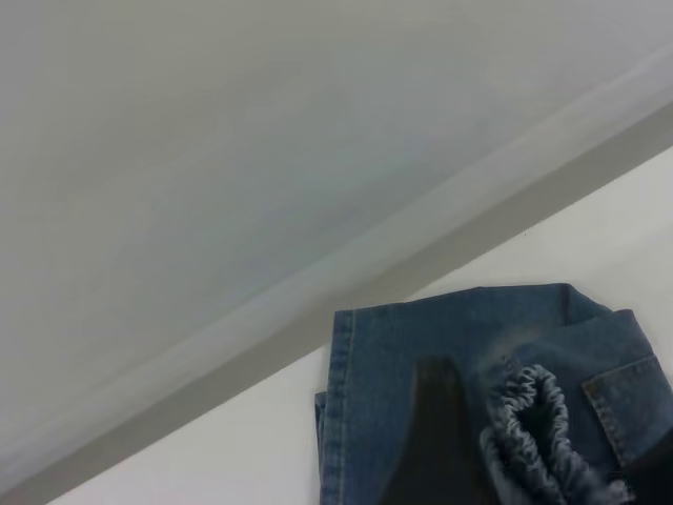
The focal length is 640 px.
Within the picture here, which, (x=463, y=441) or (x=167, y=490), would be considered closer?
(x=463, y=441)

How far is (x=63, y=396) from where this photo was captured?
0.508 metres

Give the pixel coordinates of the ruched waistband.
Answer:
(536, 421)

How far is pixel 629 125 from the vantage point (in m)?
0.604

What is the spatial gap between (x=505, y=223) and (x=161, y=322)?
311mm

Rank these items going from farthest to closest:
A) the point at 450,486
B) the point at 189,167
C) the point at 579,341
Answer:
the point at 579,341, the point at 189,167, the point at 450,486

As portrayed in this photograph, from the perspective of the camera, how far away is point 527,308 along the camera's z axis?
21.52 inches

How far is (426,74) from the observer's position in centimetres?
42.6

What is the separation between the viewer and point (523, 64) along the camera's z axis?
0.470m

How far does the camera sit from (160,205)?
0.402 m

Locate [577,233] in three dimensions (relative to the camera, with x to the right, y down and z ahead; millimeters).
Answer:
(205, -26, 566)

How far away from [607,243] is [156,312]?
14.87 inches

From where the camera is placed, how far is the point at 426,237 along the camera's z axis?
23.14 inches

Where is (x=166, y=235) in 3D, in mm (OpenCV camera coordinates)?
(-117, -18, 426)

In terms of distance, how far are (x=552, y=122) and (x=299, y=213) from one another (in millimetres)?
241

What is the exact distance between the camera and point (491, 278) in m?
0.562

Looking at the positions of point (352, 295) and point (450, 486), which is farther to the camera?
point (352, 295)

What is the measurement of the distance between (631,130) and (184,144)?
427 mm
